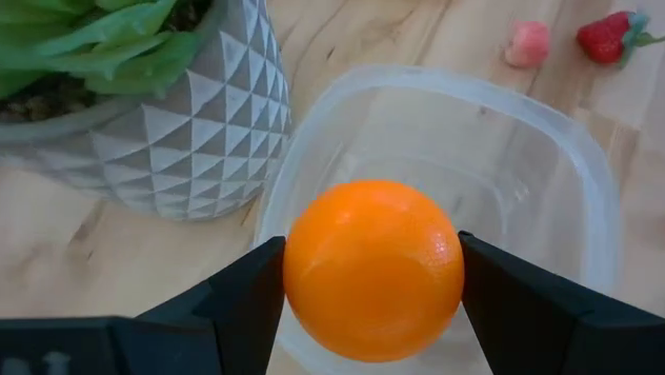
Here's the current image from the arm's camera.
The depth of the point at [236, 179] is 178 millimeters.
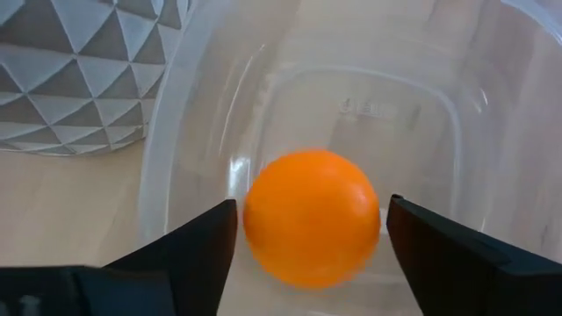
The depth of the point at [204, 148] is 147 millimeters.
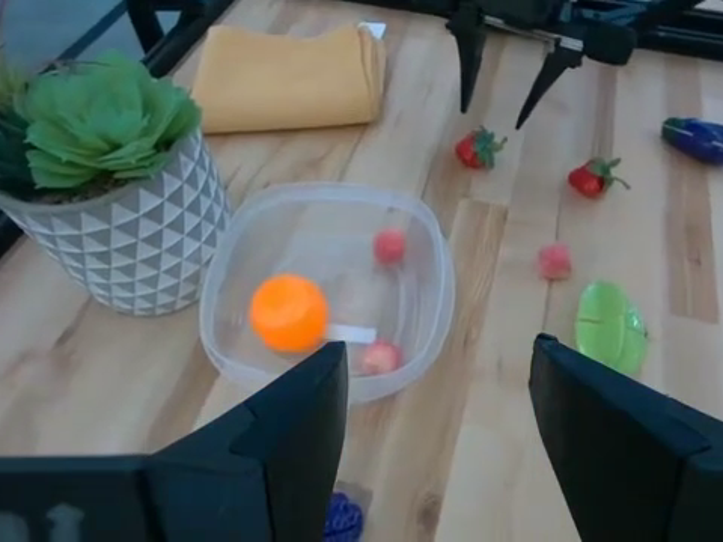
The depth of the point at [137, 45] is 623 millimeters.
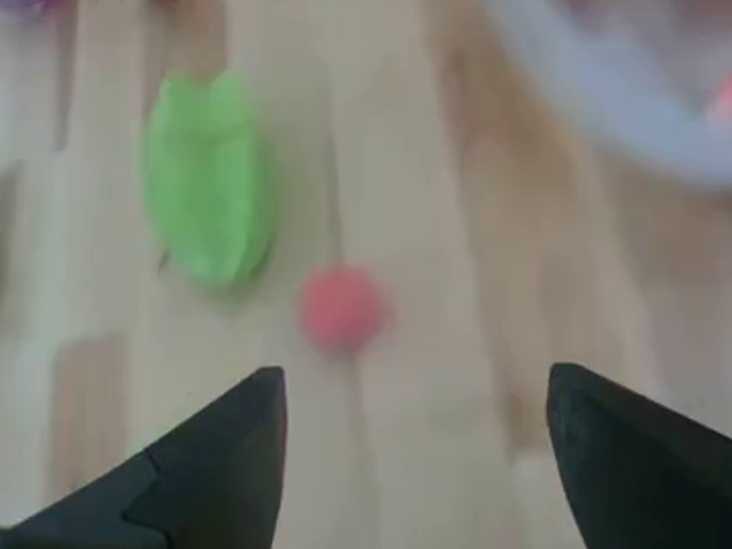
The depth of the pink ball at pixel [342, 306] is 207 millimeters.
